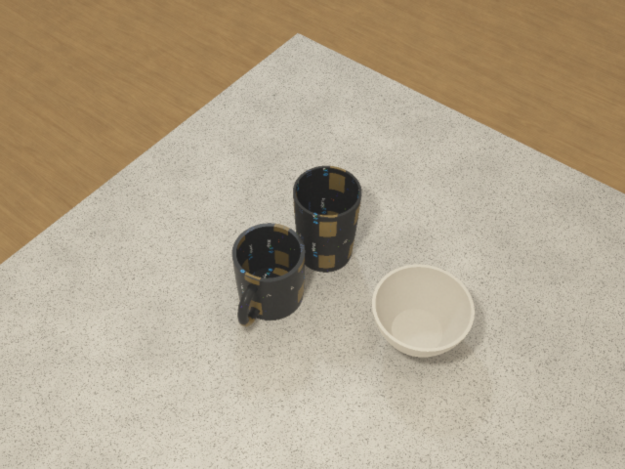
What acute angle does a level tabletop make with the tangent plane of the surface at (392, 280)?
74 deg
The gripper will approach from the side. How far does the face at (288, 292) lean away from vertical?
1 deg
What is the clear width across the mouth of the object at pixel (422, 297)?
4 inches
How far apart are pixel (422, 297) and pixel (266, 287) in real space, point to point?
6 inches
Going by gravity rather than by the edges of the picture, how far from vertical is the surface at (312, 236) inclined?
3 deg
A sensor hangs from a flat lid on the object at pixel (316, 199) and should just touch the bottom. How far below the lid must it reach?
4 inches
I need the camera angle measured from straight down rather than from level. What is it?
38 deg
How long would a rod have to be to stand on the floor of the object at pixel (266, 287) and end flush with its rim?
3 inches
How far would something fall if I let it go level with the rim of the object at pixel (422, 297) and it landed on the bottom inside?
2 inches
